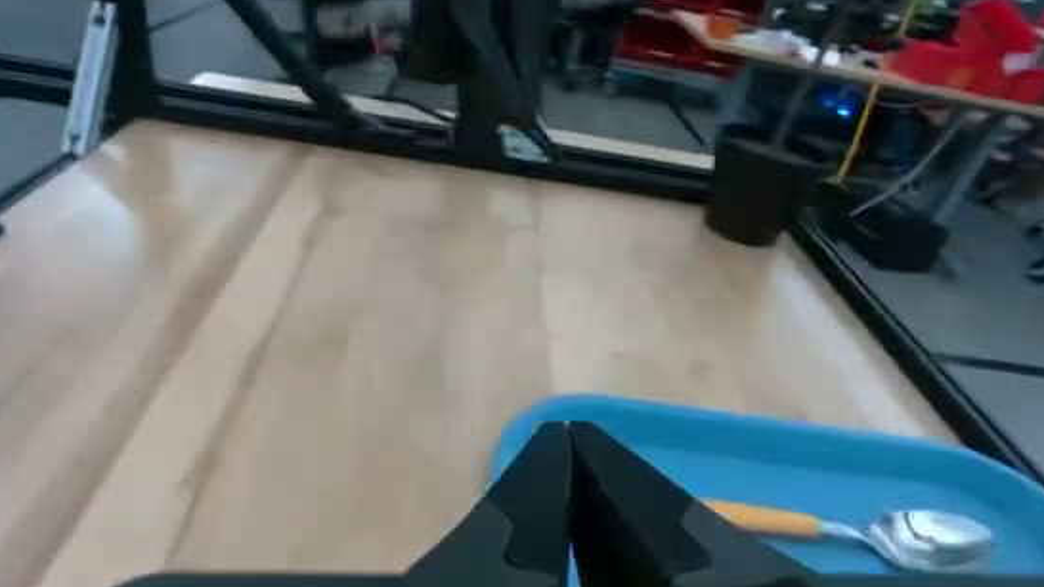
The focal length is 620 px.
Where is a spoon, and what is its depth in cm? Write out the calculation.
Pixel: (928, 540)
Opposite edges: (760, 532), (993, 544)
Apparent size = sqrt((993 - 760)**2 + (544 - 532)**2) = 233 px
Real size ~ 12.6 cm
Distance from the camera = focal length * real size / apparent size = 620 * 12.6 / 233 = 33.5 cm
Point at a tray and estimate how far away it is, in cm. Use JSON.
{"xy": [834, 473], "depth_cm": 38.3}
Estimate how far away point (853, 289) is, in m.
0.577
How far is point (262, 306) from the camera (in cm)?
41.8
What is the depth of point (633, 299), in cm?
51.2
